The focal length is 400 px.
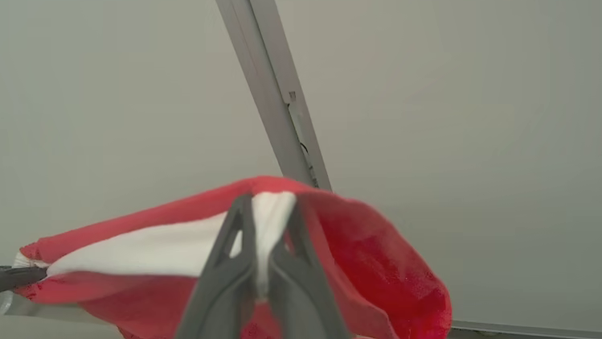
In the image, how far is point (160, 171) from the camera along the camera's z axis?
637 millimetres

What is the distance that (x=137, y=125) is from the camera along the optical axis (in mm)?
597

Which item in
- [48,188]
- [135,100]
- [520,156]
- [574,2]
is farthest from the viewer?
[48,188]

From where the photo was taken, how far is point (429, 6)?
1.330ft

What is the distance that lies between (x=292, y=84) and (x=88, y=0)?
0.297m

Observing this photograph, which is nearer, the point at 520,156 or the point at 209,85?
the point at 520,156

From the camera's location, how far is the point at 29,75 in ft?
1.956

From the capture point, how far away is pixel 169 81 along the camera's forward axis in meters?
0.537

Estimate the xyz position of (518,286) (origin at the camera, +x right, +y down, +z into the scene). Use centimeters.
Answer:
(29.4, 15.8, 56.7)

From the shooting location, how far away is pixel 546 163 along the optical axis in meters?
0.461

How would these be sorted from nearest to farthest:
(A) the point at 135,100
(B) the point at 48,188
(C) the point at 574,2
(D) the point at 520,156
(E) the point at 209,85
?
(C) the point at 574,2, (D) the point at 520,156, (E) the point at 209,85, (A) the point at 135,100, (B) the point at 48,188

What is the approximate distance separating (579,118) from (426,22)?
0.600 ft

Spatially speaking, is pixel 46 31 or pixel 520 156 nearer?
pixel 520 156

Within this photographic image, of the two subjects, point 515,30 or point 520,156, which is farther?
point 520,156

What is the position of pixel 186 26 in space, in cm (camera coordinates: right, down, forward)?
(-14.3, -17.9, 48.5)

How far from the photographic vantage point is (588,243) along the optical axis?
1.641 feet

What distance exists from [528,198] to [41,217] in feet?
2.934

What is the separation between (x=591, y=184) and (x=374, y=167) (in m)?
0.231

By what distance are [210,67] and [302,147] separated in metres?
0.165

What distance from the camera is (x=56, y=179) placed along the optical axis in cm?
72.3

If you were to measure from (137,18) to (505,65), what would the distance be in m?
0.433

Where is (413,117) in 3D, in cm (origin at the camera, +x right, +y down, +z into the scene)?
(12.9, -6.1, 47.5)

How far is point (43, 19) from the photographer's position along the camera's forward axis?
1.749 feet
